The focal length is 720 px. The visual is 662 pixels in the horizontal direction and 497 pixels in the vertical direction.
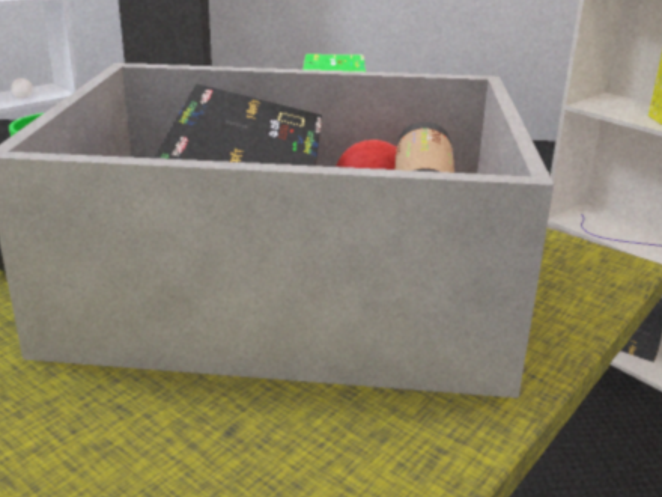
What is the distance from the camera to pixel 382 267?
500 millimetres

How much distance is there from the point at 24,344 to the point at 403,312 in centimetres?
29.3

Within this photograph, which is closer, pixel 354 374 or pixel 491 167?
pixel 354 374

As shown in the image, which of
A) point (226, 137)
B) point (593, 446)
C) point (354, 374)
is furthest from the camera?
point (593, 446)

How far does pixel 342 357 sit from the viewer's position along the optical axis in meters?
0.54

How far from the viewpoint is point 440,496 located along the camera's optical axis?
1.508 ft

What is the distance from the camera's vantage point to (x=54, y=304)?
21.15 inches

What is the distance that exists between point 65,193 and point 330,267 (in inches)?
7.48

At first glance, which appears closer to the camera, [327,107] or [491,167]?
[491,167]

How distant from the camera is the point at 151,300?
0.53 metres

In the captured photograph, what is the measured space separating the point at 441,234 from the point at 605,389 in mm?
1554

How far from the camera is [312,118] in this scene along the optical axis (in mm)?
664

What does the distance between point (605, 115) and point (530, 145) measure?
1350 mm

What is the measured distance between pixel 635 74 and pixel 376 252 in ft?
5.26

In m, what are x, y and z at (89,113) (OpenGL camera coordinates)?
(-0.215, 0.119, -0.629)

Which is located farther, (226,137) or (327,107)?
(327,107)

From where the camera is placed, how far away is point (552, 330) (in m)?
0.62

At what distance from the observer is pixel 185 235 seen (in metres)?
0.50

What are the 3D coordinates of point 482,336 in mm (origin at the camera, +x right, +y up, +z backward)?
(107, -62, -520)

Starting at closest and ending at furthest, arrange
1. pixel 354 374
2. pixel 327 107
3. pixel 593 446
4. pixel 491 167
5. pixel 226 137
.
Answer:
pixel 354 374 < pixel 226 137 < pixel 491 167 < pixel 327 107 < pixel 593 446

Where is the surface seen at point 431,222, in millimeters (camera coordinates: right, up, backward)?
(66, 18, -481)

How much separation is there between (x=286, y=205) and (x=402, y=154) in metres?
0.15

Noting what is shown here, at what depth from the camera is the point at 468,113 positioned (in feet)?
2.29
